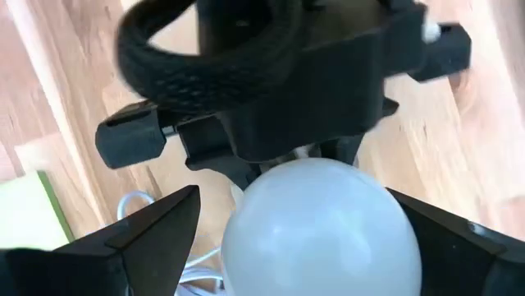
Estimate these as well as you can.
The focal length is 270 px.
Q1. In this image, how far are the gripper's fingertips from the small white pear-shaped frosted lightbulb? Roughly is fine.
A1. Straight-line range from the fingertips to the small white pear-shaped frosted lightbulb: 4 centimeters.

